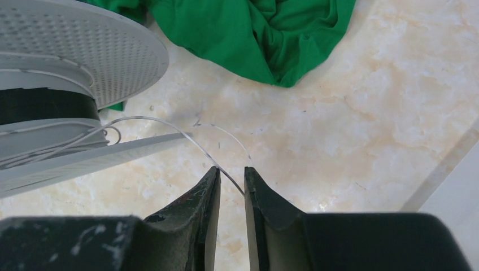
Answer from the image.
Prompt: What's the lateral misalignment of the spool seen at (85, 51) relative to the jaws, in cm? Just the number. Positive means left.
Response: +8.1

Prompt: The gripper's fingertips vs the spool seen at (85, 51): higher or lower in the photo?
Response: lower

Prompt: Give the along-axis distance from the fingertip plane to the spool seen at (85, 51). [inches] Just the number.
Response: 1.7

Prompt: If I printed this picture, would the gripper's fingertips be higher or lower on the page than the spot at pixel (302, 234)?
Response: higher

